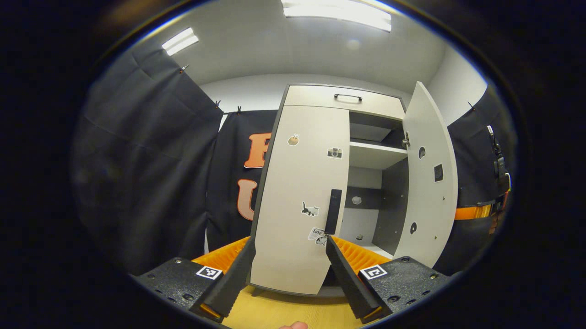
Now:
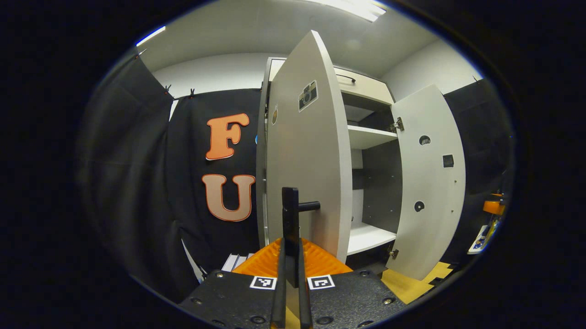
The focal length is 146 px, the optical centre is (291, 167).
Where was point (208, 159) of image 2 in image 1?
[245, 167]
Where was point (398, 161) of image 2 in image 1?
[407, 179]
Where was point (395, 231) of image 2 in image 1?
[393, 253]
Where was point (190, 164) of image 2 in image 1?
[230, 169]
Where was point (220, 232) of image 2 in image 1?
[242, 229]
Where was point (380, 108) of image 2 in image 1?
[393, 125]
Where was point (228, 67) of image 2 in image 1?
[274, 88]
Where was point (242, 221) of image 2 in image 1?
hidden
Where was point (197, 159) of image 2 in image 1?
[237, 165]
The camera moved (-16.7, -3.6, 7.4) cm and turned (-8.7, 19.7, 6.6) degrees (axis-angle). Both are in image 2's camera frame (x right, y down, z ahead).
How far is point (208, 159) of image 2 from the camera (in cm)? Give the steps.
Same point in image 1: (245, 167)
Lens distortion: too large to triangulate
Estimated depth ≈ 79.6 cm
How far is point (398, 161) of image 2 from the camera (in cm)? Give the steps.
Same point in image 1: (407, 179)
Lens distortion: too large to triangulate
Estimated depth ≈ 47.6 cm
